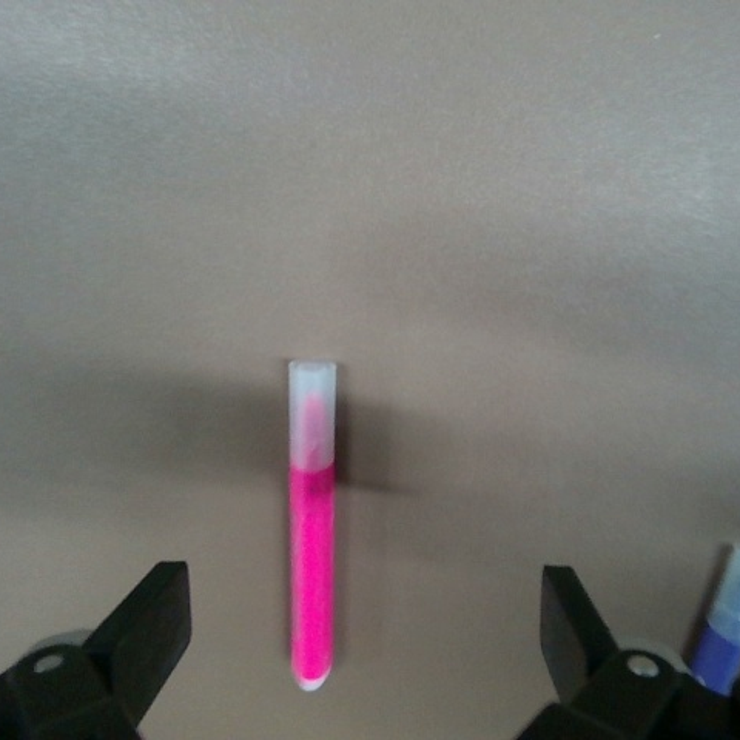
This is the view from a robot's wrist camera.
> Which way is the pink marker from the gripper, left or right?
left
